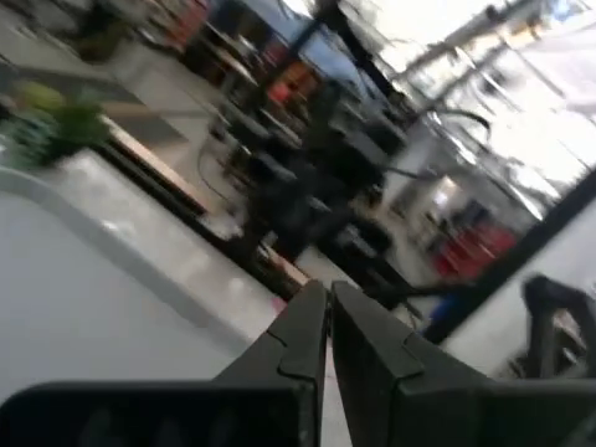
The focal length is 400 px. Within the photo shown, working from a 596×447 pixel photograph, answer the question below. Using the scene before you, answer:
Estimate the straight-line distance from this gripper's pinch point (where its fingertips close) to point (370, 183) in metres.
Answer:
0.38

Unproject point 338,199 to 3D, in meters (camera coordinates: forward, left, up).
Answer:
(0.470, -0.047, 0.028)

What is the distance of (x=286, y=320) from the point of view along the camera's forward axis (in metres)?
0.08

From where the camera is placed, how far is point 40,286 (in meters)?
0.38

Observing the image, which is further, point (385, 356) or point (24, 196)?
point (24, 196)

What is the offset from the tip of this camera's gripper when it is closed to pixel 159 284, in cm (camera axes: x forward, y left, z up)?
(43.1, 19.6, -6.3)

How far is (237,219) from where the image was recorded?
33.52 inches

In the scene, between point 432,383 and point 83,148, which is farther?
point 83,148

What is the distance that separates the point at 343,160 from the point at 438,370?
417mm

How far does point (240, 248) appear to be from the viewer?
0.79 metres

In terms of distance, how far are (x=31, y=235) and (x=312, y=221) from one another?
31.1 cm

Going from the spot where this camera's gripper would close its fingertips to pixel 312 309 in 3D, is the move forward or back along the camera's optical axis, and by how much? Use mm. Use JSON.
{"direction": "back", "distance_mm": 25}

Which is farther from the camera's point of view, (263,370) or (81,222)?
(81,222)

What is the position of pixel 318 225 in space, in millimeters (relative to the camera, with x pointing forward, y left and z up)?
(464, -23, -2)

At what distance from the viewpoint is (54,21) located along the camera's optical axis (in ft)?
14.04

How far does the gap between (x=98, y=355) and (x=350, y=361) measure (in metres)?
0.36

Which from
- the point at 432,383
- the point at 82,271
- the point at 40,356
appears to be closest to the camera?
the point at 432,383

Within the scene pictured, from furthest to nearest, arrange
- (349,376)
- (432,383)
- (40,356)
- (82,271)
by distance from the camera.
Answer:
(82,271) → (40,356) → (349,376) → (432,383)

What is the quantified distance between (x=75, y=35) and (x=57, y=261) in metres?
5.00

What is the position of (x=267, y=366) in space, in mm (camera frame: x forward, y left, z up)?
(61, 5, -22)

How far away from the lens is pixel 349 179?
468mm

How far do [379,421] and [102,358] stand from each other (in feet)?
1.22

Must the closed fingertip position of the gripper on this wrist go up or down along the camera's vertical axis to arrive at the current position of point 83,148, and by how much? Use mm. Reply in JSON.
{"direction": "up", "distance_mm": 131}

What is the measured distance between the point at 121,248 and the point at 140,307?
0.340 ft

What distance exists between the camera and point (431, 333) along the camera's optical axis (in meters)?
0.76

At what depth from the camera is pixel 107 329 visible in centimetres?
39.8

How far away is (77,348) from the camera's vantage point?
355 millimetres
